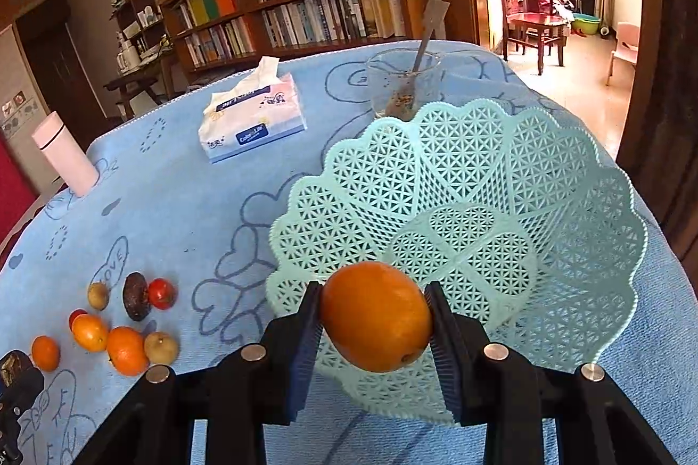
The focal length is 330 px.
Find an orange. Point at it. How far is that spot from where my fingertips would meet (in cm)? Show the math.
Where the fingertips would meet: at (373, 299), depth ≈ 12.9 cm
Orange: at (374, 313), depth ≈ 9.8 cm
Ahead = object depth − fingertip depth = 9.8 − 12.9 = -3.1 cm
Right of the fingertips ≈ 0.0 cm
Down from the fingertips ≈ -0.4 cm
Straight-line distance = √(ahead² + right² + down²) = √((-3.1)² + 0.0² + (-0.4)²) = 3.1 cm
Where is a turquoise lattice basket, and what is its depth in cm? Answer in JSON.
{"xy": [495, 205], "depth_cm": 22.5}
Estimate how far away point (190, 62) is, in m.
1.775
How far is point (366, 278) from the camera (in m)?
0.106
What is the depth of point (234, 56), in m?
1.606
